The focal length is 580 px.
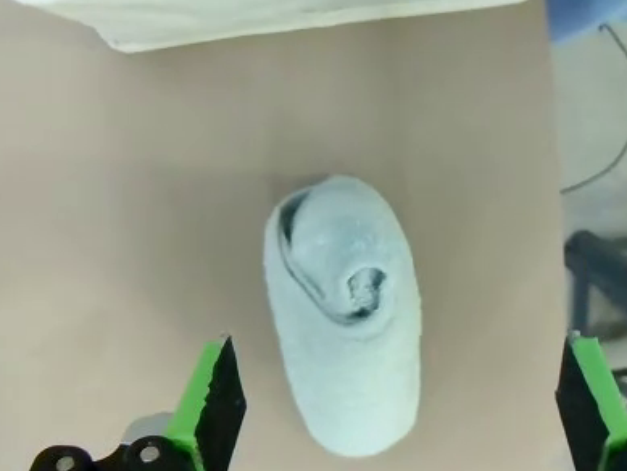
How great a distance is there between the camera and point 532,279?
14.90 inches

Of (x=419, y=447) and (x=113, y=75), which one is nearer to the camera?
(x=113, y=75)

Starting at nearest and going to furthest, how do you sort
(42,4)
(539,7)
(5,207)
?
1. (42,4)
2. (539,7)
3. (5,207)

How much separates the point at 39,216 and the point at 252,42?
0.19m

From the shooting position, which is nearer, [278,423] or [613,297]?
[278,423]

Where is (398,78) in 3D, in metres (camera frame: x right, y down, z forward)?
(0.052, -0.098, 0.352)

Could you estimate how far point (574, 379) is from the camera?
11.6cm

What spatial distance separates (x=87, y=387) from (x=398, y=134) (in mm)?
287

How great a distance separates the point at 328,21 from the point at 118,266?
0.21 meters

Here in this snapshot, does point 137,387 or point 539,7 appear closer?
point 539,7

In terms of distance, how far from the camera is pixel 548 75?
0.35m

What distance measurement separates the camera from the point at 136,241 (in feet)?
1.24

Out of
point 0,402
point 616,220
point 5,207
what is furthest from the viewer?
point 616,220

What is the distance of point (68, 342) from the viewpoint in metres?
0.40

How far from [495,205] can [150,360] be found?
0.850ft

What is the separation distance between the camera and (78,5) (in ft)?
0.74

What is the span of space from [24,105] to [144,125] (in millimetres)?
91

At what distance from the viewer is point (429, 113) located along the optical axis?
1.169ft

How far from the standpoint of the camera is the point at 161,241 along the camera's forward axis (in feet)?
1.24

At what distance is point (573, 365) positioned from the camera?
0.12 metres

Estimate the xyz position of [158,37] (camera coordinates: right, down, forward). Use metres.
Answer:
(-0.093, -0.114, 0.323)

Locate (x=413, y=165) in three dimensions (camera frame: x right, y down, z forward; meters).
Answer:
(0.063, -0.044, 0.364)

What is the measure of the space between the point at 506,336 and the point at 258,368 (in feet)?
0.57
